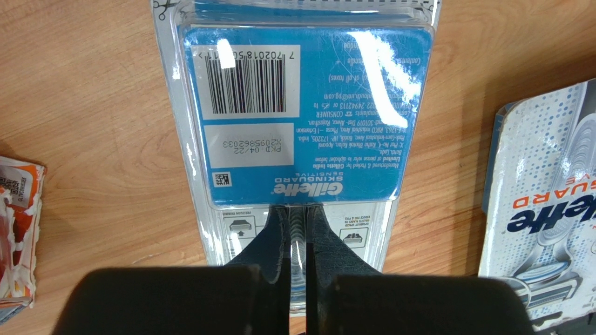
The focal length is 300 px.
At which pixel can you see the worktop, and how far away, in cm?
(91,139), 12.3 cm

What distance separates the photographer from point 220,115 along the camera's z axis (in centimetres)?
10.3

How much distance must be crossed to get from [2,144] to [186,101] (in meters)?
0.076

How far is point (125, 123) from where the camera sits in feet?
0.398

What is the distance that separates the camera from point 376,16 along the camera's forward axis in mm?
107

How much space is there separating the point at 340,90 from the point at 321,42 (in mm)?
17

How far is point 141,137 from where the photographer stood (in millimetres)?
126

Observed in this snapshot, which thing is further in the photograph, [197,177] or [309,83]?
[197,177]

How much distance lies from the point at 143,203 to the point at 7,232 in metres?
0.053

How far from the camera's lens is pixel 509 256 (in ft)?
0.561

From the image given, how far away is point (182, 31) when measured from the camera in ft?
0.297

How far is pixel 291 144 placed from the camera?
0.366ft

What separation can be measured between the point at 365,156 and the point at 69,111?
11.6 cm

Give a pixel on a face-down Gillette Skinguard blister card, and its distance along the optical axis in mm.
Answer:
(308, 104), 104 mm

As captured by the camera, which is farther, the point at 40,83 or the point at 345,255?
the point at 40,83

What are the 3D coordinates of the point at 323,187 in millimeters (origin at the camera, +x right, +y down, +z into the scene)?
(9, 7, 124)

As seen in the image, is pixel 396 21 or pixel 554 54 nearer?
pixel 396 21

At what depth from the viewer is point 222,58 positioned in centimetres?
9.3

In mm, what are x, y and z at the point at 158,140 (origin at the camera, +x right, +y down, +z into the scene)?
(-61, -13, 127)
